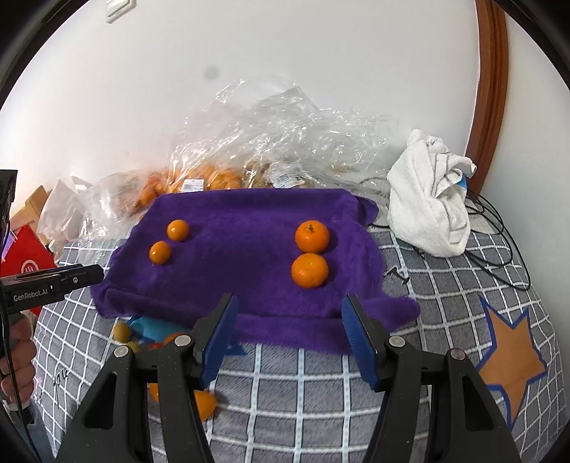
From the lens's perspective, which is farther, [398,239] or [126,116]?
[126,116]

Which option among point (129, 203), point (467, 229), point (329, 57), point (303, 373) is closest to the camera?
point (303, 373)

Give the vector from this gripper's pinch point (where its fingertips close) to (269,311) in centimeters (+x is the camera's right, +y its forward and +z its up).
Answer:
(-2.3, 9.8, -3.7)

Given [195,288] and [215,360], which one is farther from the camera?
[195,288]

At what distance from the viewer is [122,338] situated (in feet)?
0.621

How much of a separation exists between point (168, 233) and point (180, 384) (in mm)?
293

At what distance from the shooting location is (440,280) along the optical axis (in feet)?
0.760

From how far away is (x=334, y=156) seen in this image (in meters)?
0.378

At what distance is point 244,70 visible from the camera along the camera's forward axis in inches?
12.46

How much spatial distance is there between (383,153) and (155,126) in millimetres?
494

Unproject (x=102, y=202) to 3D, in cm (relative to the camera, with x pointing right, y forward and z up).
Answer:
(-39.3, 33.1, 8.5)

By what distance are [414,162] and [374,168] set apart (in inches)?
4.24

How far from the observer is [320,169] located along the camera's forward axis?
35.3 cm

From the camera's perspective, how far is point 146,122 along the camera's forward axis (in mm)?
373

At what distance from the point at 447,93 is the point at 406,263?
0.407 m

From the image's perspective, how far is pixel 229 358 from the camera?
19.7cm

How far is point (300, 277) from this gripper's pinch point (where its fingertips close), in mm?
103

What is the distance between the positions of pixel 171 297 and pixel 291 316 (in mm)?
153

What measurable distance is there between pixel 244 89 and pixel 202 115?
0.095 meters

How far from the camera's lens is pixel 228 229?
32.0 cm

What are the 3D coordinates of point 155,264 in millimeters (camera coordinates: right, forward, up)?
(-197, 280, -32)

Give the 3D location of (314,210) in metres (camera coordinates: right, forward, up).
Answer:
(0.038, 0.325, 0.048)

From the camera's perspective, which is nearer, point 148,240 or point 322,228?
point 322,228

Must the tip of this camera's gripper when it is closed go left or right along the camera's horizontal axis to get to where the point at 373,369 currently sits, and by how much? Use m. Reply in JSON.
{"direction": "right", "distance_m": 0.029}

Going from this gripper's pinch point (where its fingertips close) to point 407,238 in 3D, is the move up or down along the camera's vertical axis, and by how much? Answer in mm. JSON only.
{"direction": "up", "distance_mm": 42}

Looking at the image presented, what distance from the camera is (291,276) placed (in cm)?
25.6

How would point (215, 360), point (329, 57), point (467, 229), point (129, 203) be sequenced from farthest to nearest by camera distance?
1. point (129, 203)
2. point (329, 57)
3. point (467, 229)
4. point (215, 360)
